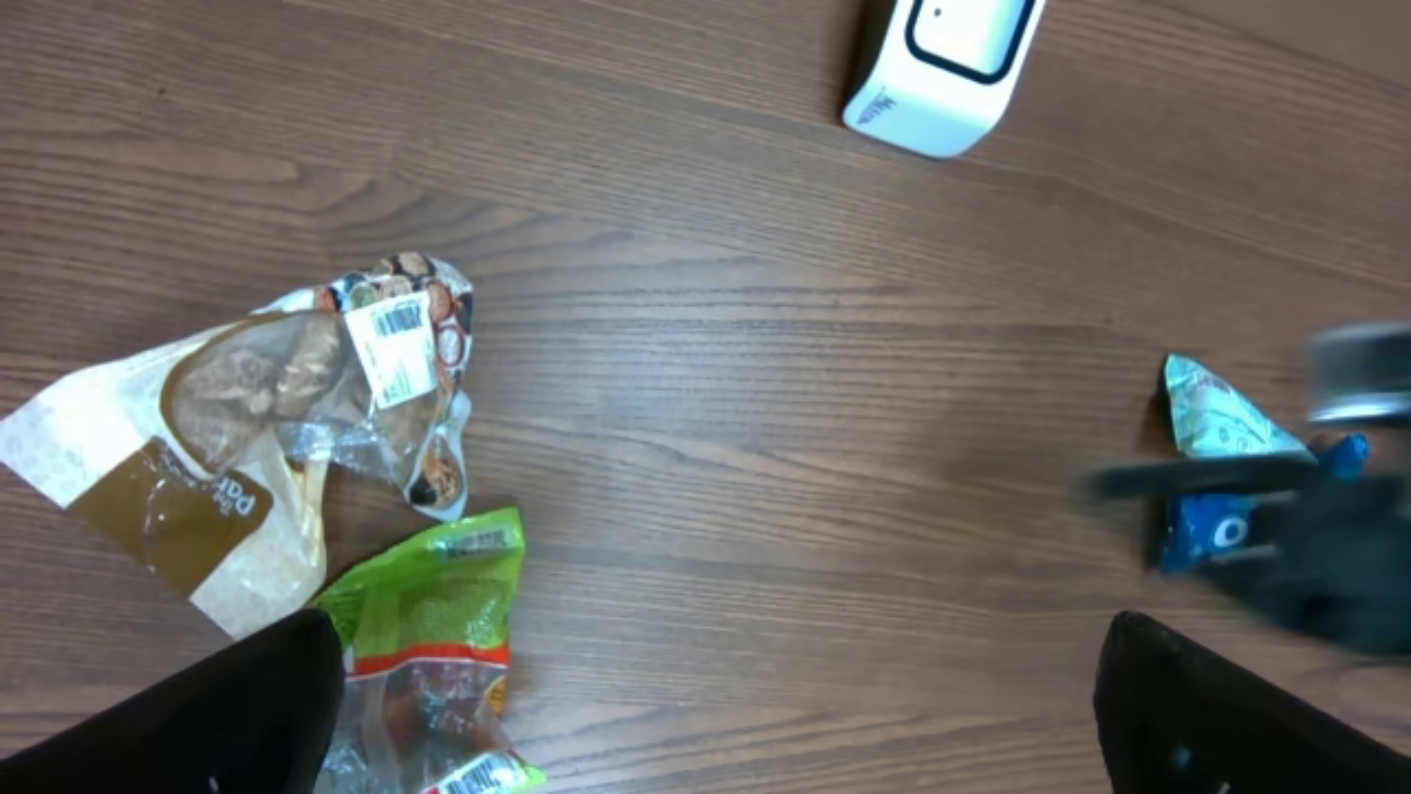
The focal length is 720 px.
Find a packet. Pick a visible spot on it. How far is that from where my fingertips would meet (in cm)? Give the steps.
Where the fingertips would meet: pixel (701, 653), depth ≈ 9.5 cm
Packet: pixel (179, 442), depth ≈ 33.4 cm
Ahead = object depth - fingertip depth = 33.4 - 9.5 = 23.9 cm
Right of the fingertips ≈ -24.8 cm
Down from the fingertips ≈ -1.4 cm
Straight-line distance = sqrt(ahead^2 + right^2 + down^2) = sqrt(23.9^2 + (-24.8)^2 + (-1.4)^2) = 34.5 cm
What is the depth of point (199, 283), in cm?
37.4
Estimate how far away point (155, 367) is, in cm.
33.8
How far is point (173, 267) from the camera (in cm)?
37.2
